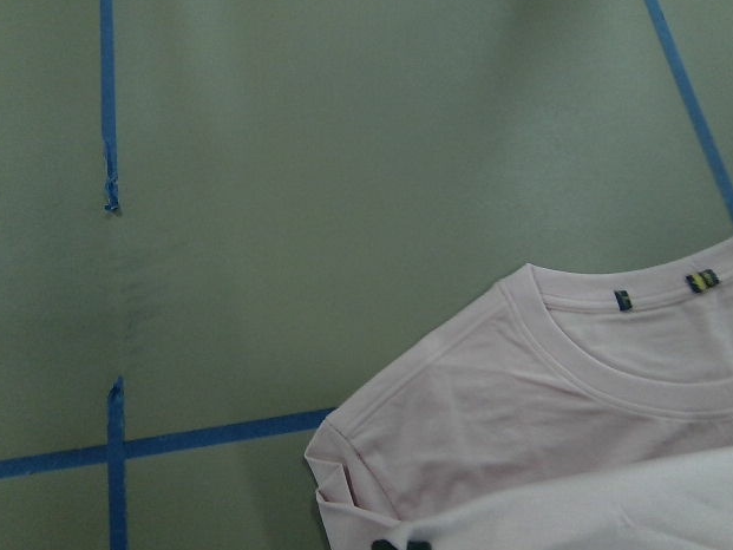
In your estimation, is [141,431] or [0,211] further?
[0,211]

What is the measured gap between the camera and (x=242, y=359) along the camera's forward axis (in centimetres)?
32.6

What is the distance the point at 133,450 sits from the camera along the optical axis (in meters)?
0.312

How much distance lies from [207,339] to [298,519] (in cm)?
11.6

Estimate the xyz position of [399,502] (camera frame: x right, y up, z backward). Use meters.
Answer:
(0.018, -0.124, -0.300)

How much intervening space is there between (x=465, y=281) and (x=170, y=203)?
0.641ft

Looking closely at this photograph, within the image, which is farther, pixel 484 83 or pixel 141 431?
pixel 484 83

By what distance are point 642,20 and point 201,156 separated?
32.5 centimetres

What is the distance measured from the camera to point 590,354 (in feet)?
1.065

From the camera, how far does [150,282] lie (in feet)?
1.116

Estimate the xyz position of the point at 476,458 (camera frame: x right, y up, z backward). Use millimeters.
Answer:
(61, -103, -307)

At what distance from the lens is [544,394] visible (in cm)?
31.8

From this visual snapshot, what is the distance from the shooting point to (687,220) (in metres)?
0.349

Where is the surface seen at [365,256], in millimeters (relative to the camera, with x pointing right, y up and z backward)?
(-1, 11, -343)

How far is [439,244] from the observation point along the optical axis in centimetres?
34.5

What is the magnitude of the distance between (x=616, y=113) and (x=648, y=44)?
6.4cm

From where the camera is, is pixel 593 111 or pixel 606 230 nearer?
pixel 606 230

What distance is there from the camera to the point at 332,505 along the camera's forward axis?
0.978 feet

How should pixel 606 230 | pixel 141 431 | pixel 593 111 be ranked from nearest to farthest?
pixel 141 431 < pixel 606 230 < pixel 593 111

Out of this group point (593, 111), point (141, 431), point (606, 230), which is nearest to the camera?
point (141, 431)

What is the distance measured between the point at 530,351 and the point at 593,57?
214 millimetres

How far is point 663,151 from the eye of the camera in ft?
1.189

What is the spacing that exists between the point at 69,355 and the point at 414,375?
0.207m
